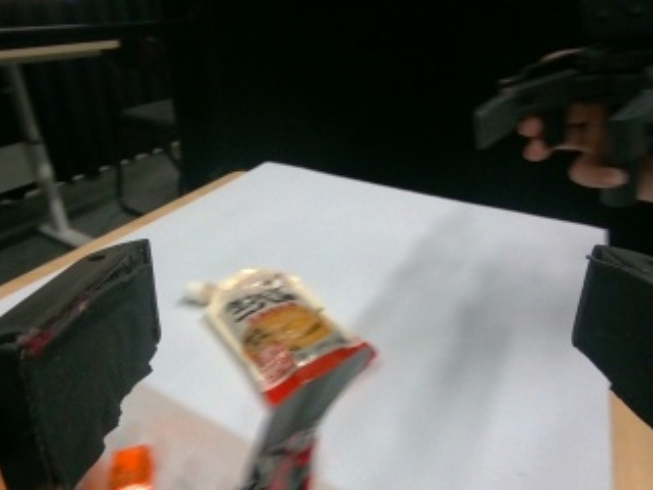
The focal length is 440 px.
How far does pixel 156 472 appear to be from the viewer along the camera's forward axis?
26.0cm

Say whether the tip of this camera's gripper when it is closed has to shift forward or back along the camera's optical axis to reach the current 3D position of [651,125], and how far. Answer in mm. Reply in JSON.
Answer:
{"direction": "forward", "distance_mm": 107}

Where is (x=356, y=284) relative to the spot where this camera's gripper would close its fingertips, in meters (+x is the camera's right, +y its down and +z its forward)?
(0.020, 0.032, 0.328)

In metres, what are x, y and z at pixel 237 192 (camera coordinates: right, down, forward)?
(-0.127, -0.075, 0.635)

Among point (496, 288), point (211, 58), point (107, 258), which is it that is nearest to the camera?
point (107, 258)

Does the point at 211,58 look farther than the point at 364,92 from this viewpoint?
Yes

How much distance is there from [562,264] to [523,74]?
24.7 centimetres

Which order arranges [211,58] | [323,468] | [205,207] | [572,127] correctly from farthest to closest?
[211,58]
[205,207]
[572,127]
[323,468]

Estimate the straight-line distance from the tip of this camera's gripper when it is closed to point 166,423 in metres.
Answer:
0.192

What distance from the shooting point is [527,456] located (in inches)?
11.00

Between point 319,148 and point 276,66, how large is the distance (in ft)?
0.938

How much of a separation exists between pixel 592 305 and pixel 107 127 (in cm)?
262.5

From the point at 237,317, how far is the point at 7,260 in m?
1.655

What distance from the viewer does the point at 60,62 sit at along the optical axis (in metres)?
2.026

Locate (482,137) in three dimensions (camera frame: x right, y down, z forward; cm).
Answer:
(10.1, -6.9, 28.7)

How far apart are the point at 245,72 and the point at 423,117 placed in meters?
0.632

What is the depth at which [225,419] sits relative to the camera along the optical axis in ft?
0.979

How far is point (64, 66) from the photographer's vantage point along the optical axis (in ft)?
6.709

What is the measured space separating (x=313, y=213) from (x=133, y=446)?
36.3cm

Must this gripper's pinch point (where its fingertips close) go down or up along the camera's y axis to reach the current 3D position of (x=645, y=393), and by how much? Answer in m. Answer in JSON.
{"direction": "down", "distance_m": 0.017}

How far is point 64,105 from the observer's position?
2096 millimetres

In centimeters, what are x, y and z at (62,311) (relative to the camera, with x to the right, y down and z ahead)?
(-3.8, 1.0, 6.3)

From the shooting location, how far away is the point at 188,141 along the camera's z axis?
1569 millimetres

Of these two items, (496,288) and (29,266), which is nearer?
(496,288)

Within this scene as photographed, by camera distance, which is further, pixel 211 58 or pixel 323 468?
pixel 211 58

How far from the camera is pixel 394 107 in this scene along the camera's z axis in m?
1.220

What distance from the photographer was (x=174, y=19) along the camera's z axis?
1331 mm
